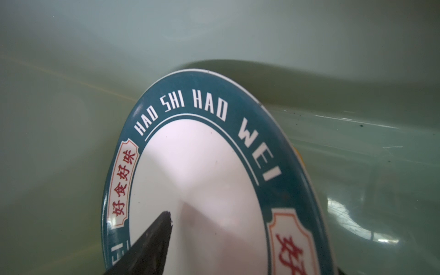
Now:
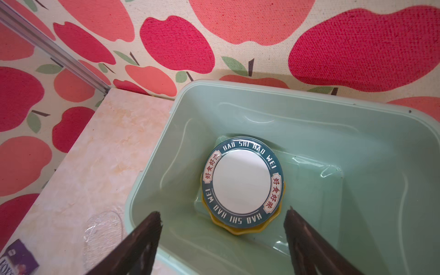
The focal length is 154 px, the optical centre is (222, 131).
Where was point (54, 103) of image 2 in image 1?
out of view
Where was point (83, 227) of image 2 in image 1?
out of view
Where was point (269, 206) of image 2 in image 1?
out of view
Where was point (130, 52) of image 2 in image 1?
out of view
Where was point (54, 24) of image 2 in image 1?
out of view
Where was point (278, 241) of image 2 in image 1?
out of view
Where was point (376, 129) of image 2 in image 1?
out of view
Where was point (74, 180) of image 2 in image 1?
out of view
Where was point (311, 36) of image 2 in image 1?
out of view
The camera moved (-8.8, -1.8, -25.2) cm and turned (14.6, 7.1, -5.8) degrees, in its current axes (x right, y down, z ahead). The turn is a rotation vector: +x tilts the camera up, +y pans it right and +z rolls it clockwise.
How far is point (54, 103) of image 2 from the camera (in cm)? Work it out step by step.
In image 1: out of view, so can't triangulate
Depth by eye ≈ 56.2 cm
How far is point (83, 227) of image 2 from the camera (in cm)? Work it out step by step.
In image 1: out of view, so can't triangulate
Depth by eye ≈ 43.7 cm
